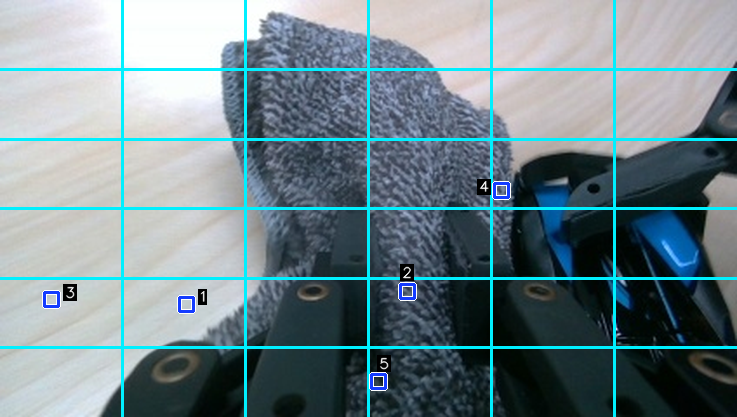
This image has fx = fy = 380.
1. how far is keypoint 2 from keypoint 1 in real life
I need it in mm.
73 millimeters
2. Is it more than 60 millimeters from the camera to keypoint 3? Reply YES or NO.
YES
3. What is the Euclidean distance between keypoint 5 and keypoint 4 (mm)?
62 millimeters
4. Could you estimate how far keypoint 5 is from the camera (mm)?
71 millimeters
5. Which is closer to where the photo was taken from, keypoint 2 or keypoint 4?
keypoint 2
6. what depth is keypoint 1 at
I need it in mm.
112 millimeters
